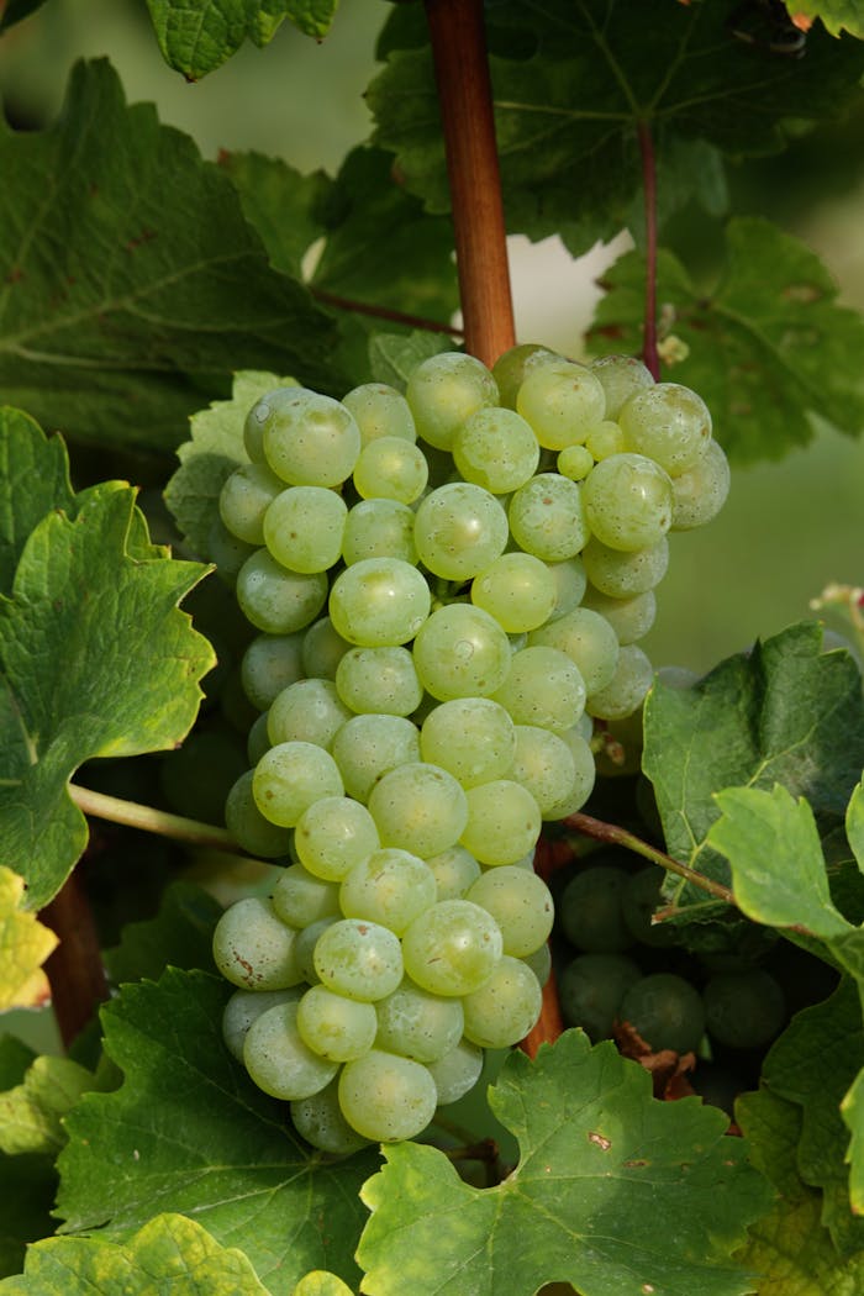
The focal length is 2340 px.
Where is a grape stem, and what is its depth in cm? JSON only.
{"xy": [649, 251], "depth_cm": 44.0}
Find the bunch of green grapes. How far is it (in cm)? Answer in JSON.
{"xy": [435, 702], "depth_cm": 35.6}
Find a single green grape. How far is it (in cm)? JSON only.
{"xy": [664, 1012], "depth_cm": 38.0}
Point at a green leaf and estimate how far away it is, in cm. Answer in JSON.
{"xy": [214, 457], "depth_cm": 40.1}
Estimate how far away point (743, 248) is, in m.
0.542
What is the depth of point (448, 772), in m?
0.345
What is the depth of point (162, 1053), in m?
0.367
